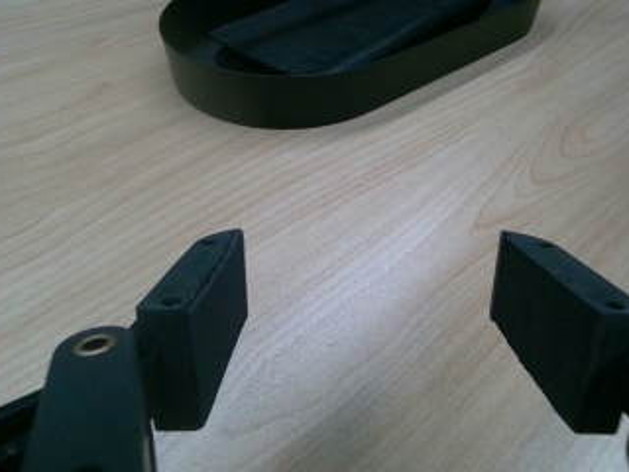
Operator: Checking: how far is the tray seen at (307, 93) from pixel (205, 187)? Answer in cm. Answer in JSON.
Robot: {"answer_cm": 7.1}
Operator: Work out how far pixel (205, 187) is from the camera's viewpoint. Answer in cm. Answer in JSON.
Robot: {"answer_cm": 20.2}
Operator: Give me the direct distance from pixel (99, 351) to pixel (541, 423). Answer in cm. Answer in JSON.
Robot: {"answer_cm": 12.6}
Operator: For this image, determine the depth of the tray seen at (307, 93). Answer in cm. Answer in JSON.
Robot: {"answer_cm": 21.7}
Operator: Is distance camera to pixel (541, 423) smaller than 20 cm? Answer in JSON.
Robot: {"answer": true}
Operator: Report the depth value at pixel (606, 103). Answer in cm. Answer in JSON.
Robot: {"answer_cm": 24.6}
